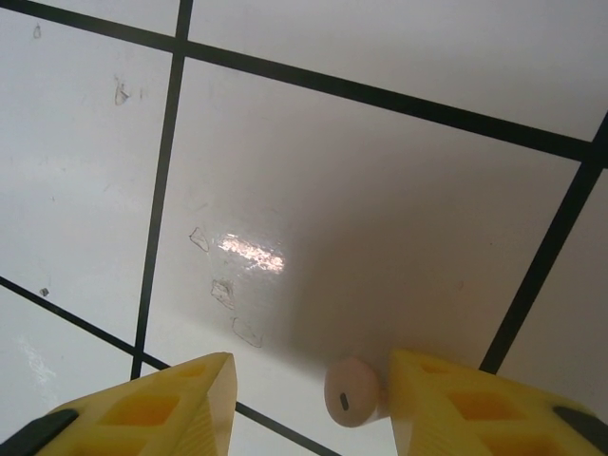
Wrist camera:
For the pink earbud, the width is 1.6 cm.
